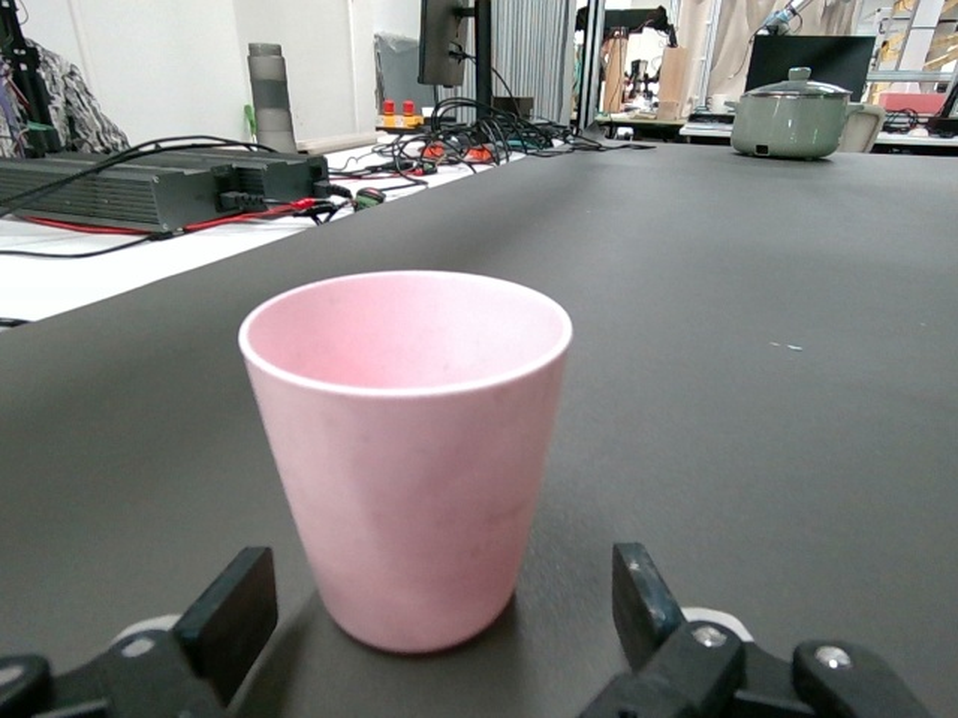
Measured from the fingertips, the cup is 0.070 metres away.
